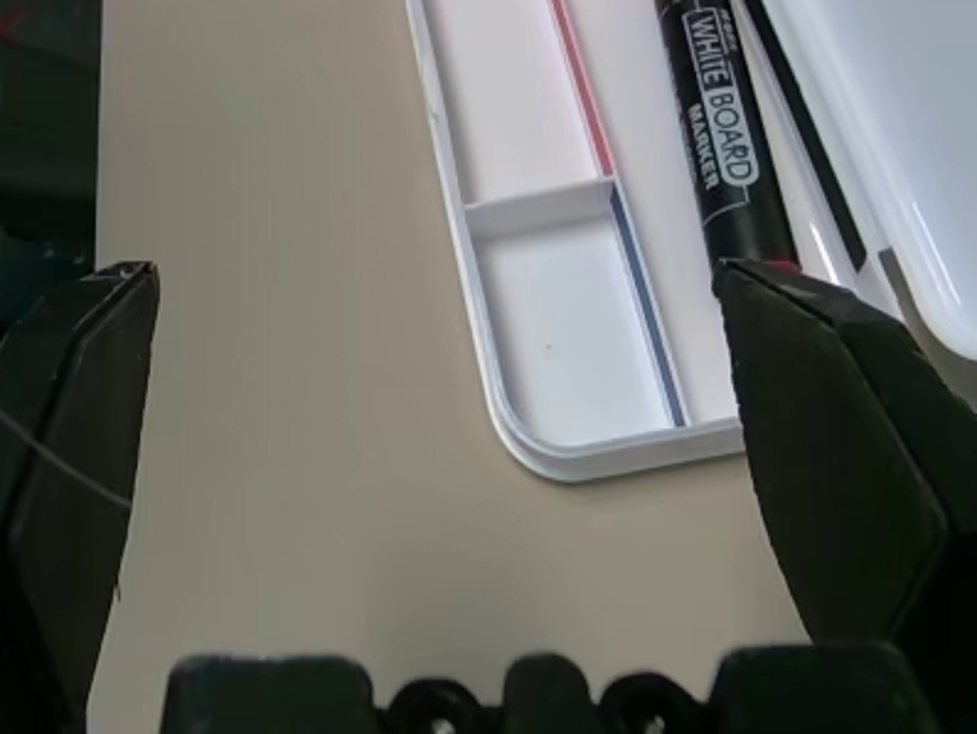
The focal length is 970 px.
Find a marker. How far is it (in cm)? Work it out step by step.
Location: (734, 185)
Endpoints: (676, 85), (745, 68)
Apparent span = sqrt((745 - 676)^2 + (85 - 68)^2) = 71 px
True span: about 1.6 cm
Depth = focal length * true span / apparent span = 970 * 1.6 / 71 = 21.9 cm
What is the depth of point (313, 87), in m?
0.266
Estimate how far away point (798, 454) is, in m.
0.100
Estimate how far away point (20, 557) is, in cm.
7.8
